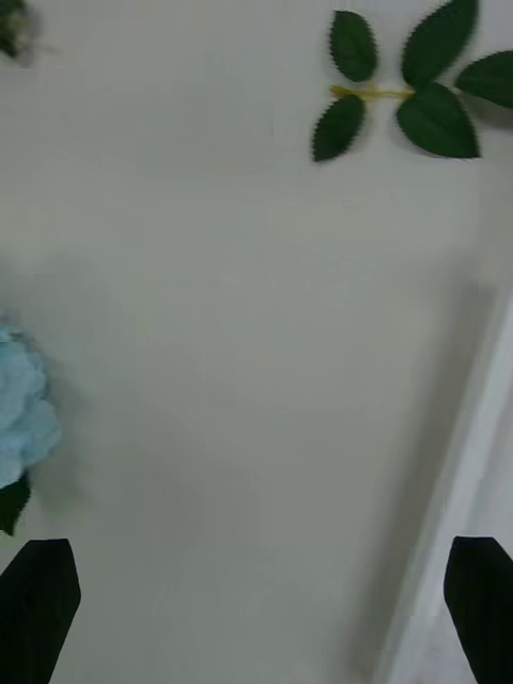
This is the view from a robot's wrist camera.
1. Does nudging the blue flower seen at <27, 429> on its right side, as the camera sees it, move it closer or farther, relative to the broad serrated leaf seen at <433, 46>?
farther
2. Nudge the blue flower seen at <27, 429> a little rightward in the picture: are the broad serrated leaf seen at <433, 46> and the blue flower seen at <27, 429> then closer together or further apart?
closer together
3. If a crop mistakenly cut the big leaf seen at <352, 44> out of the photo, which half was kept, right or left?
left
